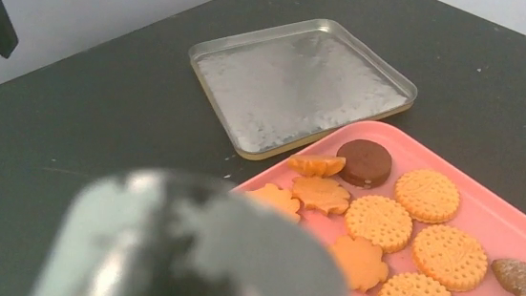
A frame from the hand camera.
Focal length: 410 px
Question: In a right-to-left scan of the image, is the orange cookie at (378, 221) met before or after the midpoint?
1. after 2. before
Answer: 2

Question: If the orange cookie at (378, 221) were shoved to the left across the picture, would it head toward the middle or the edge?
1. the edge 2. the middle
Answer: 2

